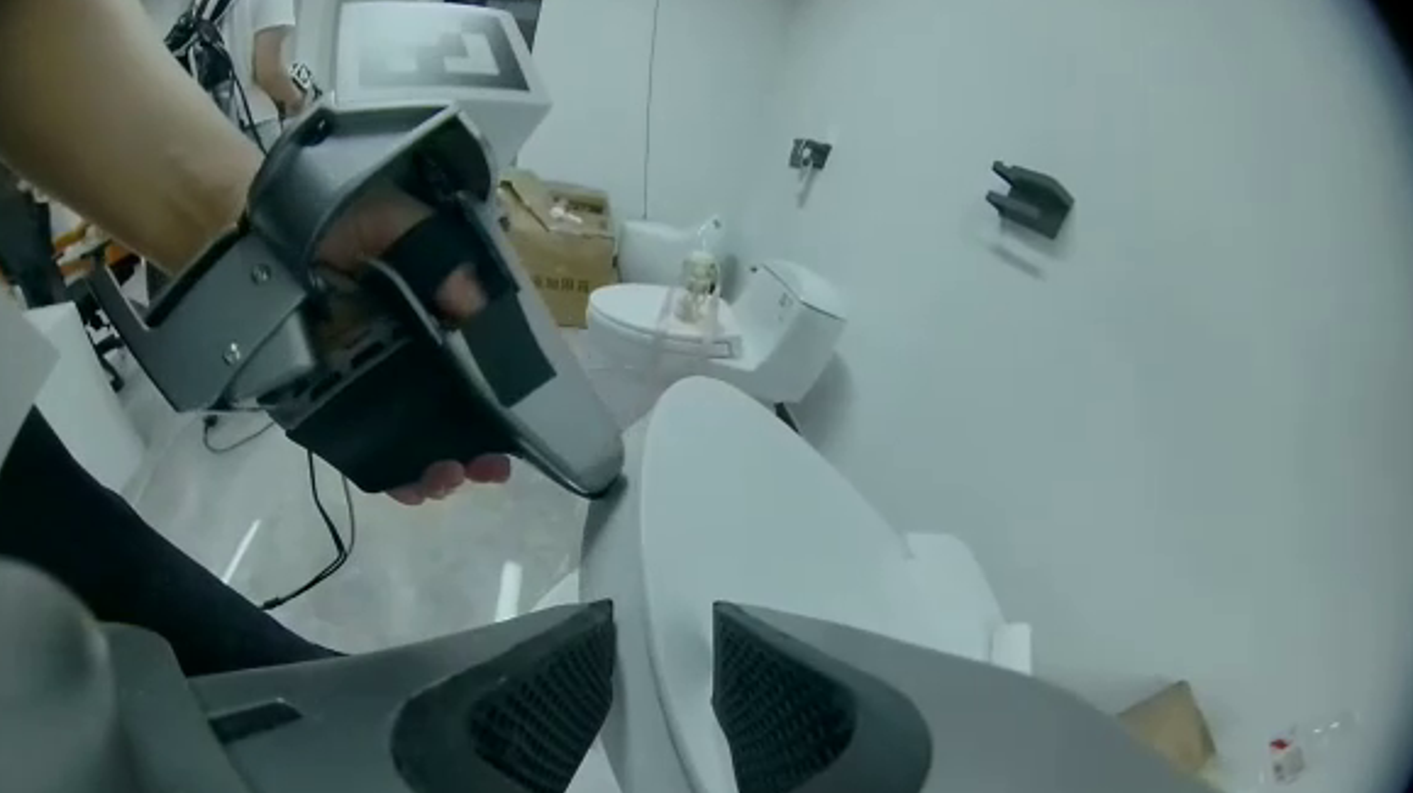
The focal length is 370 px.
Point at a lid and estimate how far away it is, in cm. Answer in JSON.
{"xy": [643, 308], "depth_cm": 101.1}
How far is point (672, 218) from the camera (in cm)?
245.6
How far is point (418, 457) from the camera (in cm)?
12.0
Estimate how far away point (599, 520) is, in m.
0.132
